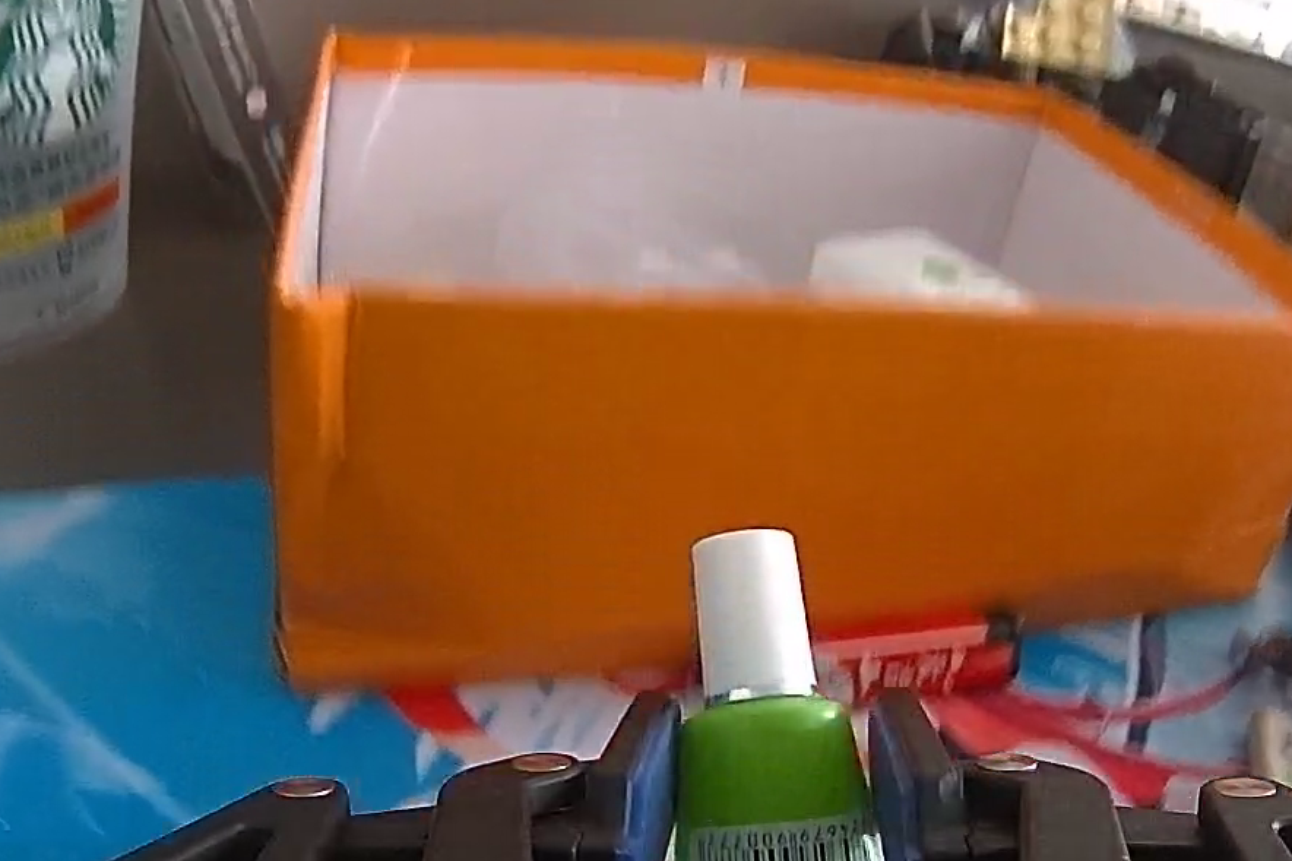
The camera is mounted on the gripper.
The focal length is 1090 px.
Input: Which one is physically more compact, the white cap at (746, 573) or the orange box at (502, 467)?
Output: white cap
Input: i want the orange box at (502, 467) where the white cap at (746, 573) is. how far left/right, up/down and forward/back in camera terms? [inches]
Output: 2.0 right; 0.5 down; 2.8 back
